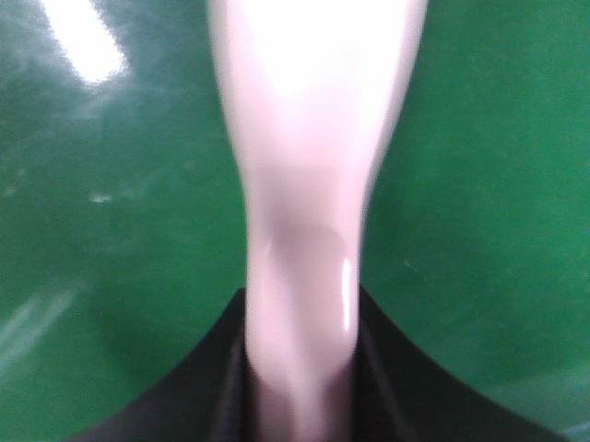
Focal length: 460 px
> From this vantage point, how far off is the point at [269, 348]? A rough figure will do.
9 centimeters
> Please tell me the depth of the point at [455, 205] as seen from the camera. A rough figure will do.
16 centimeters
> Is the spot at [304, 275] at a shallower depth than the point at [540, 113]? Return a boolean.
true
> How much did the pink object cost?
Can't tell from the photo.
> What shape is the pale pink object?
It is long and rounded, wider at the top and narrowing further down.
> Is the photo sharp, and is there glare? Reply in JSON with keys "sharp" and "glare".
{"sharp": false, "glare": true}
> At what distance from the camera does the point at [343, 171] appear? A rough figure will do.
10 centimeters
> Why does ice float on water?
Ice floats because it is less dense than liquid water.
